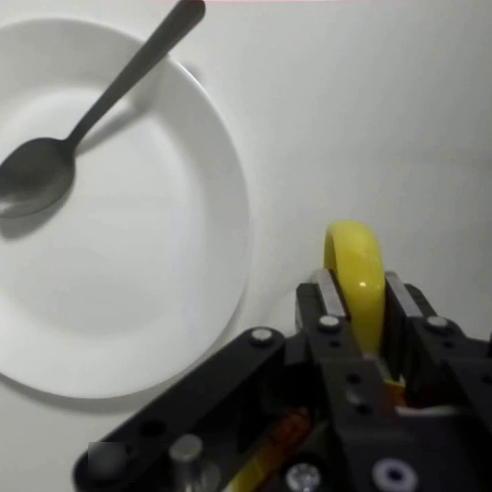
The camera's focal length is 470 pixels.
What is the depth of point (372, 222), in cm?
23.0
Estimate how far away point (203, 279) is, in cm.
23.6
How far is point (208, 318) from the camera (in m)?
0.234
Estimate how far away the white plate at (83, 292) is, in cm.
22.7
